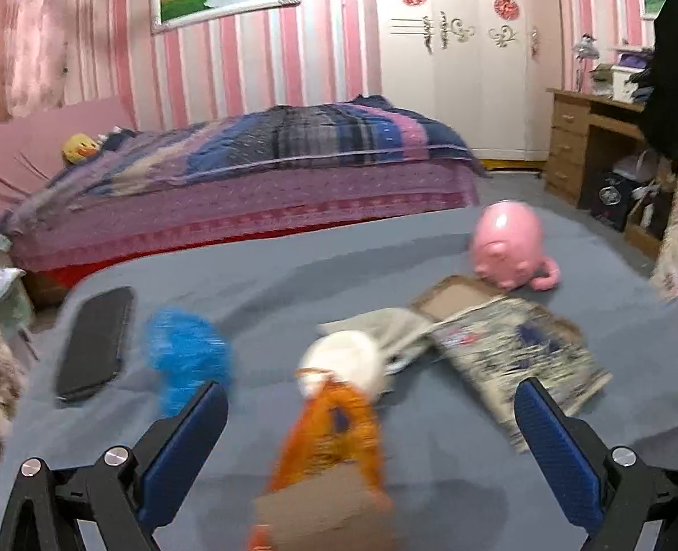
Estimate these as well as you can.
farther of the grey bed at (455, 464) and the surface at (393, 371):
surface at (393, 371)
the surface at (441, 118) ↔ the orange wrapper at (331, 436) distance (mm):
2616
camera depth of the orange wrapper at (331, 436) (mm):
196
distance from camera to the surface at (354, 430) (mm):
197
the surface at (565, 71) distance from lens (mm):
2120
camera-to-surface at (258, 535) distance (mm):
151
farther from viewpoint the surface at (271, 161) vs the surface at (441, 118):
surface at (441, 118)
the surface at (354, 430)–the grey bed at (455, 464) distance (mm):
65
